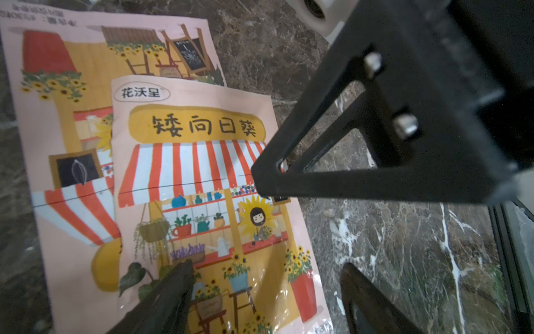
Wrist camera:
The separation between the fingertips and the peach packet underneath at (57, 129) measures 12.7 centimetres.
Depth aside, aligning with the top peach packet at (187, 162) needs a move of 4.8 centimetres to the left and 3.8 centimetres up.
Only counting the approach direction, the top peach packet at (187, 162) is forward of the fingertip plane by 4.2 centimetres.
